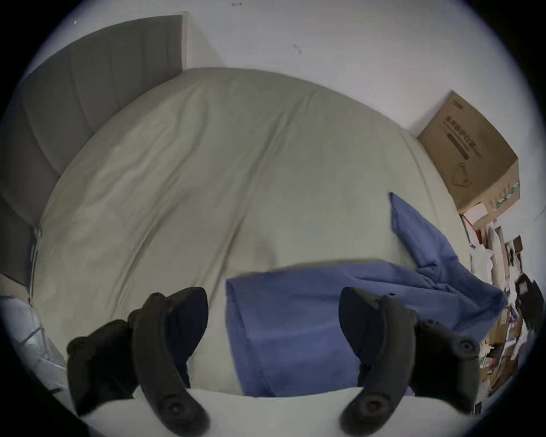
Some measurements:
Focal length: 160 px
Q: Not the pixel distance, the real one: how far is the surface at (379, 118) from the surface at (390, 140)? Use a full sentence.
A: The estimated distance from the surface at (390, 140) to the surface at (379, 118) is 248 mm.
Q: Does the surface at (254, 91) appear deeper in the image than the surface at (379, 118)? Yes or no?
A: No.
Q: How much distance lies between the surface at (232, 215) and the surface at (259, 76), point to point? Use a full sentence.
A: The estimated distance from the surface at (259, 76) to the surface at (232, 215) is 681 mm.
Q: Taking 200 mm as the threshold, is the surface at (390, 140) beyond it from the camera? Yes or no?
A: Yes.
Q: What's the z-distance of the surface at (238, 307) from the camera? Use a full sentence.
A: The surface at (238, 307) has a depth from the camera of 151 mm.
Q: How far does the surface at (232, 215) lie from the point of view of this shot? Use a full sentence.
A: Relative to the camera, the surface at (232, 215) sits at a depth of 198 mm.
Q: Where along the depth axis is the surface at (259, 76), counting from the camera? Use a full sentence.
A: The surface at (259, 76) appears at a camera distance of 512 mm.
